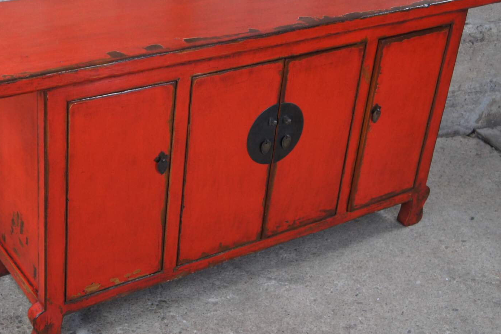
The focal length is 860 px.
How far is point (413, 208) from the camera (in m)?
3.167
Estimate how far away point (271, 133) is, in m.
2.554
